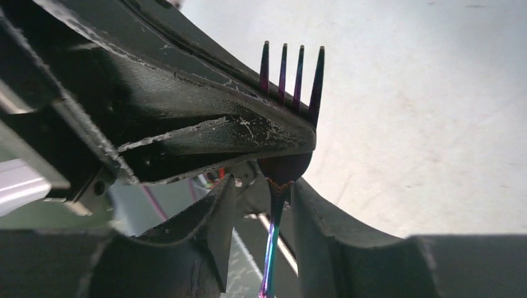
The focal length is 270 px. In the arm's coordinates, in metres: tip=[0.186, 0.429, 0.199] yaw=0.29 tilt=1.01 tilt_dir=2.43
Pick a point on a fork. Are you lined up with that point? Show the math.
Fork: pixel (282, 169)
Where the gripper would land if lowered straight down: (374, 152)
Gap right in the image ≈ 0.021 m, after correcting for the viewing angle (in raw pixels, the point is left of the landing spot)
Gap up in the image ≈ 0.010 m, after correcting for the viewing angle (in raw pixels, the point is below the landing spot)
Image right, in the arm's axes = (cos(yaw), sin(yaw)) = (cos(0.29), sin(0.29)) = (0.958, 0.286)
Image up, in the arm's axes = (-sin(yaw), cos(yaw)) = (-0.286, 0.958)
Move = gap right * image right + gap up * image up = 0.021 * (0.958, 0.286) + 0.010 * (-0.286, 0.958) = (0.017, 0.016) m
New position = tip + move = (0.186, 0.429) + (0.017, 0.016) = (0.203, 0.445) m
Distance to move = sqrt(0.017^2 + 0.016^2) = 0.023 m
Lined up (within 0.02 m)? 0.023 >= 0.02, so no
